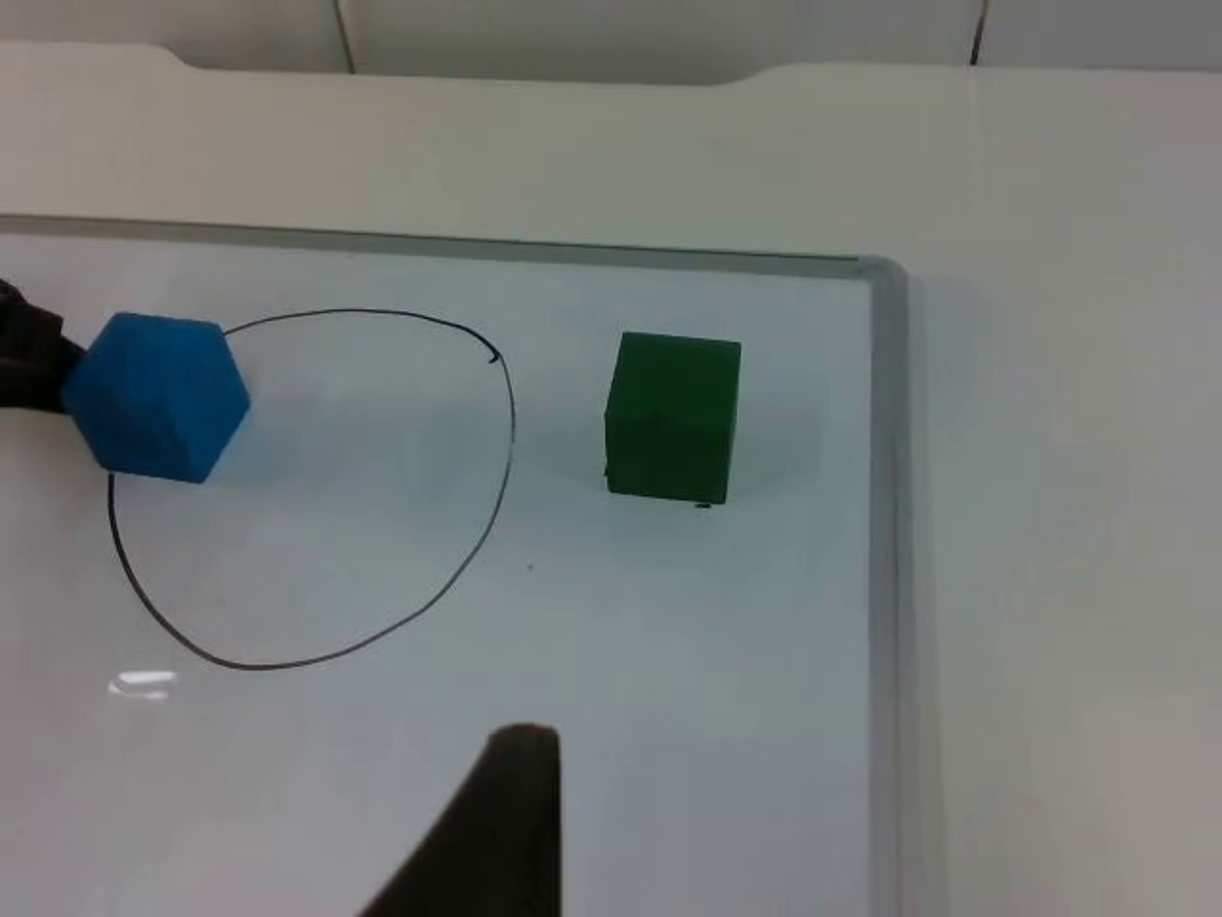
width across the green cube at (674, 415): 5.1 cm
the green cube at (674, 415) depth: 44.5 cm
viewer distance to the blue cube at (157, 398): 46.2 cm
